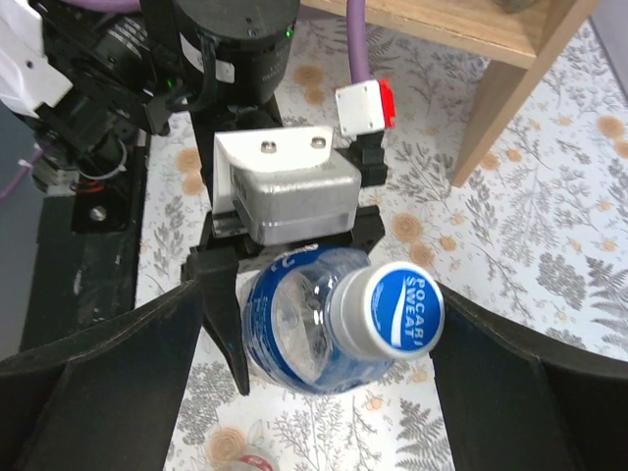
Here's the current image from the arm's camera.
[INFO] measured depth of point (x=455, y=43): 335 mm
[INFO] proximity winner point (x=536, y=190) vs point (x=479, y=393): point (x=479, y=393)
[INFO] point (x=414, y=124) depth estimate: 553 mm
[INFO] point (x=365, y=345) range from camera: 117 mm
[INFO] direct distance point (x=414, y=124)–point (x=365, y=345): 497 mm
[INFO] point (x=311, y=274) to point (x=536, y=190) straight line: 478 mm
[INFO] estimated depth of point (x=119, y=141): 504 mm
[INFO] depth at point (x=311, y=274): 154 mm
